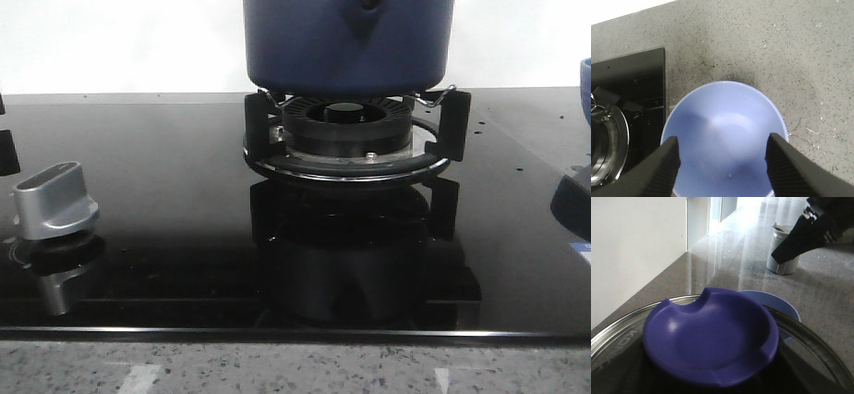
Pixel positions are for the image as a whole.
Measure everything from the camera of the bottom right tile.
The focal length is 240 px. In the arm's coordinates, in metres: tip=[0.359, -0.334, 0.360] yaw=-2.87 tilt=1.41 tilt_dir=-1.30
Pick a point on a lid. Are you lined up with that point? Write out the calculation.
Lid: at (710, 338)
Going straight down, the gripper lands at: (709, 348)
Error right in the image ~ 0.001 m
Error up in the image ~ -0.004 m
Image right, in the arm's axes = (cos(yaw), sin(yaw)) = (cos(-2.87), sin(-2.87)) = (-0.963, -0.268)
Image up, in the arm's axes = (-sin(yaw), cos(yaw)) = (0.268, -0.963)
Move = error right * image right + error up * image up = 0.001 * (-0.963, -0.268) + (-0.004) * (0.268, -0.963) = (-0.002, 0.004) m
New position = tip + move = (0.359, -0.334) + (-0.002, 0.004) = (0.357, -0.330) m
Length of the move = sqrt((-0.002)**2 + 0.004**2) = 0.004 m
Lined up (within 0.02 m)? 0.004 < 0.02, so yes
